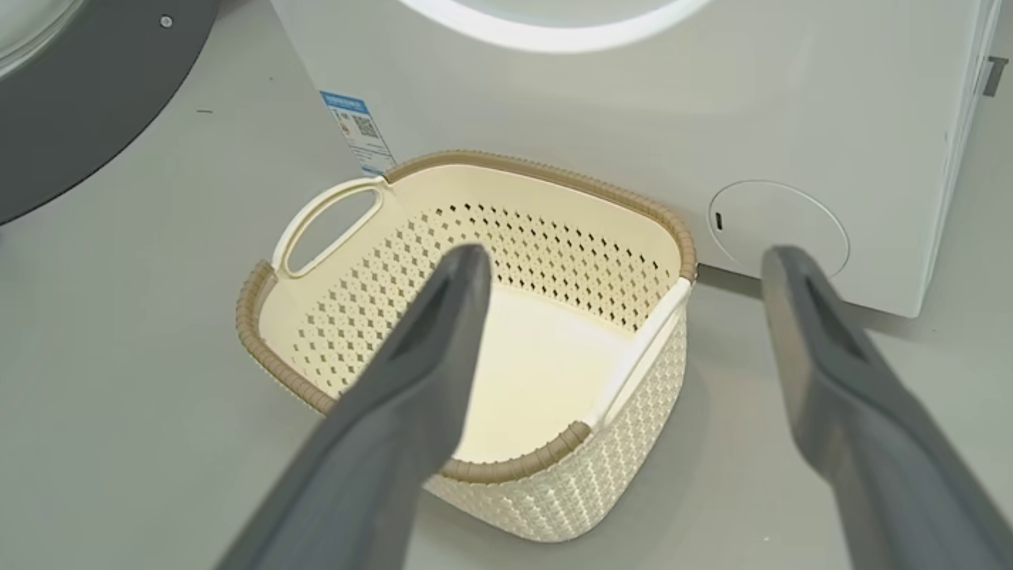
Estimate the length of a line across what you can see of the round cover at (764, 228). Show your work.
True span ≈ 10.3 cm
Edges: (709, 228), (843, 228)
Span in the image = 843 - 709 = 134 px
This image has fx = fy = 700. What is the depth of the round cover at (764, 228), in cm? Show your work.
Distance from the camera = focal length * true span / span in the image = 700 * 10.3 / 134 = 53.8 cm
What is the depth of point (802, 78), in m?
0.43
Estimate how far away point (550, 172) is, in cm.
53.6
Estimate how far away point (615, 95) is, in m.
0.51
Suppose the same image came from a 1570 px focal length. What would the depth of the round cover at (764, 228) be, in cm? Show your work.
Distance from the camera = focal length * true span / span in the image = 1570 * 10.3 / 134 = 120.7 cm
